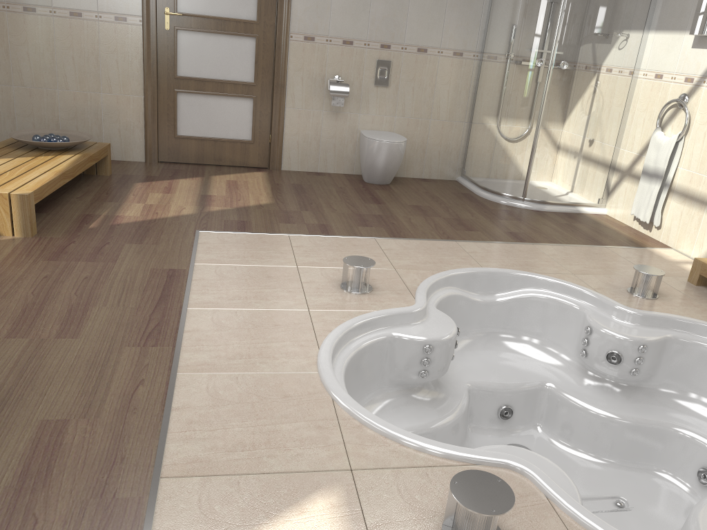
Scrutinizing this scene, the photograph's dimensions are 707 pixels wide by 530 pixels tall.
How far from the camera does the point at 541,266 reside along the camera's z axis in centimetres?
339

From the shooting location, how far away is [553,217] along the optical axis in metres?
4.47

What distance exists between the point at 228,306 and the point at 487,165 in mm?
2949

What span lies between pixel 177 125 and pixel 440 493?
397 centimetres

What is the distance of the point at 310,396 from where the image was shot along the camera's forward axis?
76.6 inches

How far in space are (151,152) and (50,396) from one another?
3312mm

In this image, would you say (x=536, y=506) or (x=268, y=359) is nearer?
(x=536, y=506)

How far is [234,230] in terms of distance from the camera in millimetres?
3436

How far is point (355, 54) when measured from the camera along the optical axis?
4.82m

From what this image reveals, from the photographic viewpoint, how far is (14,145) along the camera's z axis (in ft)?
12.9

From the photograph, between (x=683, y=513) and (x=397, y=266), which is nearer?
(x=683, y=513)

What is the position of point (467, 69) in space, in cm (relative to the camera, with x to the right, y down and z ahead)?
(94, -160, 502)

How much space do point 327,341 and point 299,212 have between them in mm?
1786

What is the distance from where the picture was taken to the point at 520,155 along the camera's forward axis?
4.57m

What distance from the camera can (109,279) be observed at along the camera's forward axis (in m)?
2.64

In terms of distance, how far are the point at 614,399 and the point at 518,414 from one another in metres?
0.44

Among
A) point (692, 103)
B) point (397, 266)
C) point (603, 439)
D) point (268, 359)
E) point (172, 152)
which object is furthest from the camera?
point (172, 152)

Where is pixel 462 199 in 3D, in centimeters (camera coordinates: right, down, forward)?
(84, -51, 471)

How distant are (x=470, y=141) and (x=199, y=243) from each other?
2822 mm

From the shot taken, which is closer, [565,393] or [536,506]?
[536,506]

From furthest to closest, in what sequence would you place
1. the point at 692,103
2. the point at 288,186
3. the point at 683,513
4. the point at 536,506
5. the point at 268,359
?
the point at 288,186 → the point at 692,103 → the point at 683,513 → the point at 268,359 → the point at 536,506

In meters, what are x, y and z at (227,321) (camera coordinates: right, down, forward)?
(-0.49, 0.22, 2.38)

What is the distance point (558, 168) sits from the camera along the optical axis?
453 centimetres
